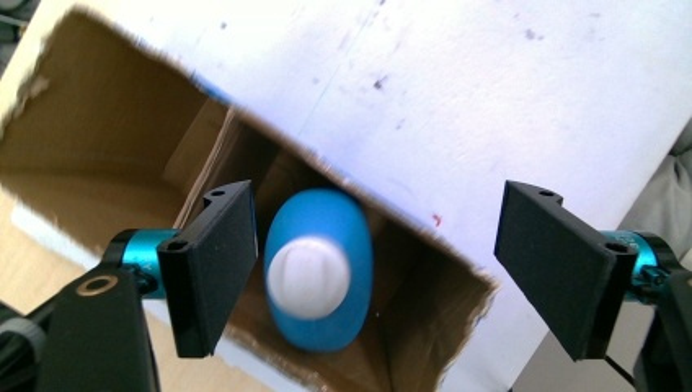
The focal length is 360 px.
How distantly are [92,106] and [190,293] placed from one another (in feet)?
0.676

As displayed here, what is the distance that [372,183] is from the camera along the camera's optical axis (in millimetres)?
331

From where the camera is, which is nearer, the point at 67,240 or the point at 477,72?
the point at 477,72

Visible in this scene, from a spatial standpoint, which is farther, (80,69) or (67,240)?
(67,240)

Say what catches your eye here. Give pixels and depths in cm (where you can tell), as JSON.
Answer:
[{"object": "bottle", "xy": [319, 270]}, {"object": "box", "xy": [105, 164], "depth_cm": 25.7}]

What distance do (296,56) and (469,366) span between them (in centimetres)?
33.6

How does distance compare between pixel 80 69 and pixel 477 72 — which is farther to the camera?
pixel 477 72

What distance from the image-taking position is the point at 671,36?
0.315 meters

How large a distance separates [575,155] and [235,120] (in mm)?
306

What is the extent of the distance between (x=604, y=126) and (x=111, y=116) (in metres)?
0.402

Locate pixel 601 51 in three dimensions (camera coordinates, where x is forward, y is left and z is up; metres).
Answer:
(0.317, -0.230, 0.131)

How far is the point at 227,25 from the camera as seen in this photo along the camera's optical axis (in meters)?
0.328

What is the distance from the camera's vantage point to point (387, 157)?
1.079 ft

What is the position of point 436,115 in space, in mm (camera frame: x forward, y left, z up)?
(325, -83, 74)

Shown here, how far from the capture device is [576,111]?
0.321 metres

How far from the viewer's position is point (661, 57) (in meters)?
0.316

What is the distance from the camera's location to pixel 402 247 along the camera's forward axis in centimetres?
33.0

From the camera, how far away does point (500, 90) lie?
1.057ft
